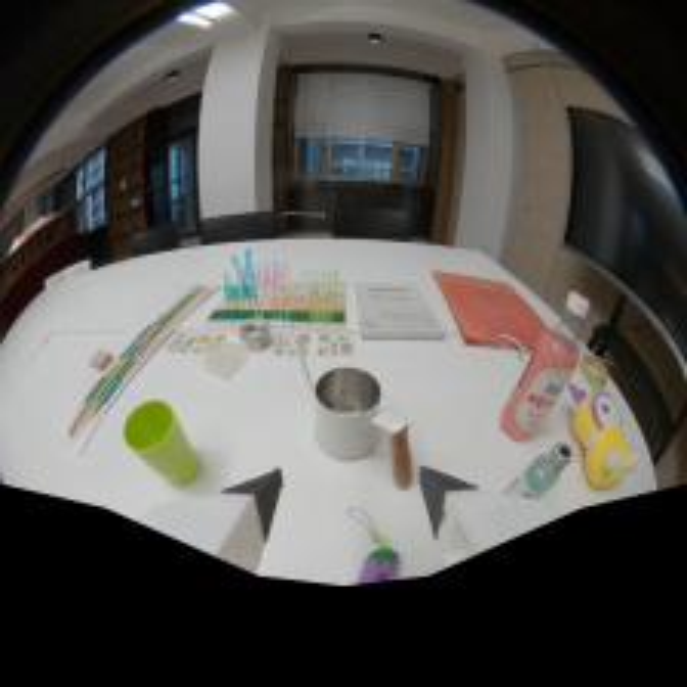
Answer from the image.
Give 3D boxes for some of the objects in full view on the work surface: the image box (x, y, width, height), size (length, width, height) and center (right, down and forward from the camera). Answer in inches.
- green plastic cup: [123, 402, 76, 83], [3.3, 2.8, 3.6], [-8.2, 4.7, 9.6] in

